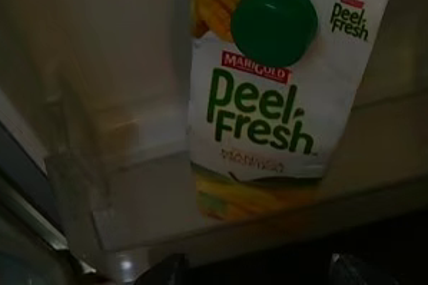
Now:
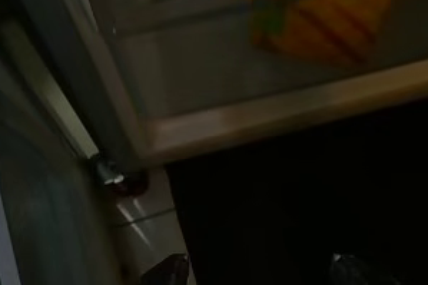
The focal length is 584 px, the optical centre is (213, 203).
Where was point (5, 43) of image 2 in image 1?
out of view
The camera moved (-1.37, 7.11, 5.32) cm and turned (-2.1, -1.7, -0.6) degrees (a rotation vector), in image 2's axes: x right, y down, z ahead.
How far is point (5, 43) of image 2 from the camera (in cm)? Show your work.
Same point in image 1: out of view, so can't triangulate
Depth by eye ≈ 33.9 cm
